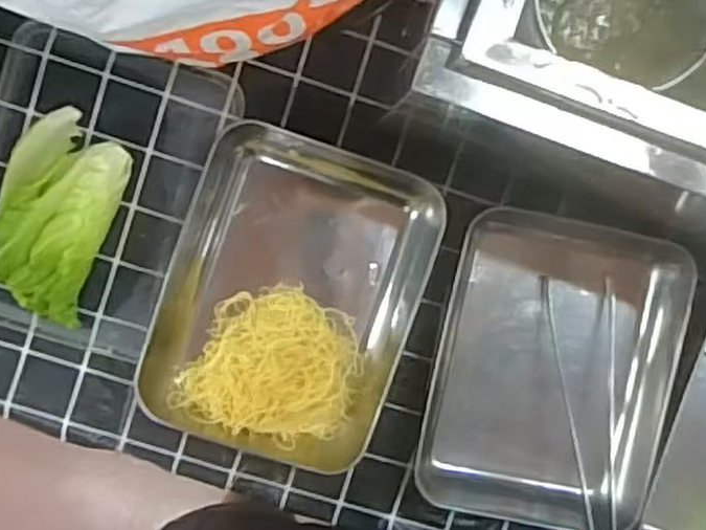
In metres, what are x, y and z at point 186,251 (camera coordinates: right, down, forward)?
(-0.134, -0.011, 0.632)

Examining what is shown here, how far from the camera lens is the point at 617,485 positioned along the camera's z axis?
2.195 feet

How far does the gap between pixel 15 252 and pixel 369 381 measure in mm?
302

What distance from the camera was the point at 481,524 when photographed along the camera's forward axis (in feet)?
2.297

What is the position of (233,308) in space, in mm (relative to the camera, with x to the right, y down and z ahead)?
(-101, 37, 667)

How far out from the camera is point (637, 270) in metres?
0.695

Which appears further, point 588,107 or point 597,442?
point 597,442

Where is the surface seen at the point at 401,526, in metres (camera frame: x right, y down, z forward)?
(0.042, 0.230, 0.692)

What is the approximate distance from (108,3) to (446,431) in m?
0.441

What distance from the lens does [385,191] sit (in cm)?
66.2

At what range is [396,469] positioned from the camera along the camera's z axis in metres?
0.693

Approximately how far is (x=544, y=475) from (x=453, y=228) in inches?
8.90

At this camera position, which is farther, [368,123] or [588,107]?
[368,123]

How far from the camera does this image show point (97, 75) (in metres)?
0.647

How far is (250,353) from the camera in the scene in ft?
2.098

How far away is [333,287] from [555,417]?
22.5 centimetres

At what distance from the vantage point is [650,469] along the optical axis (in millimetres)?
655

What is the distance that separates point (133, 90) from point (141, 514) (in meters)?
0.983

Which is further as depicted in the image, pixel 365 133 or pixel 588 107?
pixel 365 133

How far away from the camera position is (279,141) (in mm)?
645

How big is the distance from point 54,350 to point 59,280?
0.245ft
